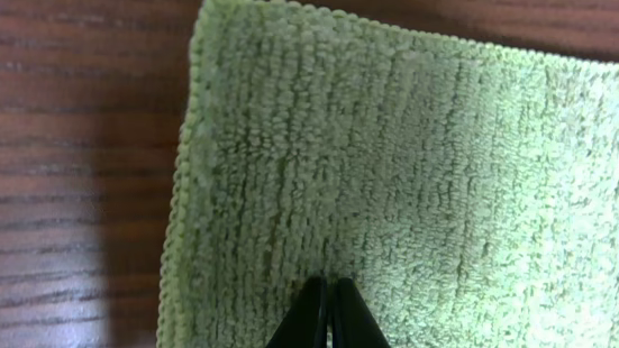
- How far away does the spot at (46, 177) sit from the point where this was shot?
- 0.077m.
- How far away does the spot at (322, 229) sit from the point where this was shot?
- 0.091m.
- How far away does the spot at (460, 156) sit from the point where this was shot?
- 0.096m.
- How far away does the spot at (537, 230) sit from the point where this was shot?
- 0.105m.
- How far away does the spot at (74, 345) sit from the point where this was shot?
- 0.085m.
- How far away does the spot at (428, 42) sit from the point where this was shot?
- 0.091m.
